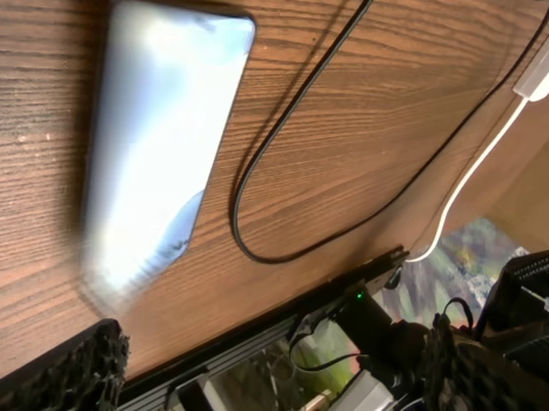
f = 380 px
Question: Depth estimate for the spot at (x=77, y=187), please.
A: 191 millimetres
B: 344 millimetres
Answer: A

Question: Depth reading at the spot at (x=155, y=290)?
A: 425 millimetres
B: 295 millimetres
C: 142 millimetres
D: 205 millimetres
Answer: B

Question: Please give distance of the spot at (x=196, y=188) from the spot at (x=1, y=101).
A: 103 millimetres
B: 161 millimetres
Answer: A

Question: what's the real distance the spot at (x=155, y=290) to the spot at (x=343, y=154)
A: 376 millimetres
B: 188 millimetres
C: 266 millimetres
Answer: B

